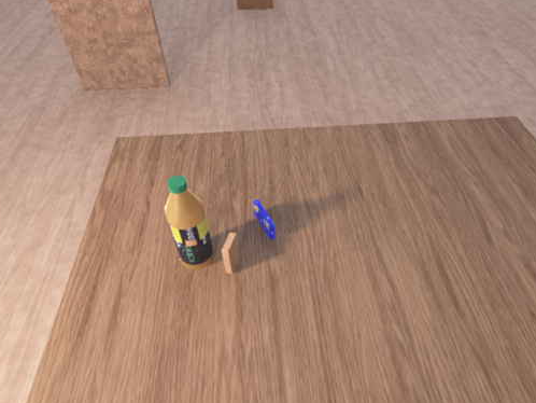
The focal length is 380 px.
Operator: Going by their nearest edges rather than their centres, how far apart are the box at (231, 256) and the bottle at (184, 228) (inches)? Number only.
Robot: 1.4
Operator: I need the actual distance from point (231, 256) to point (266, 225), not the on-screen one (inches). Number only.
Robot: 4.2
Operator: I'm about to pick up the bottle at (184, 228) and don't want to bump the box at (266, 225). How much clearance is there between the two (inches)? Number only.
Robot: 4.4
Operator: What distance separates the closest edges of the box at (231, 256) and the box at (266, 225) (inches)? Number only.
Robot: 2.8
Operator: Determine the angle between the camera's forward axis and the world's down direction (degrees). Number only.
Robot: 46
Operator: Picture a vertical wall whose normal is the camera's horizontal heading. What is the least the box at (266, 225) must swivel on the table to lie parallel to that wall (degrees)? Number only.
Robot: 66
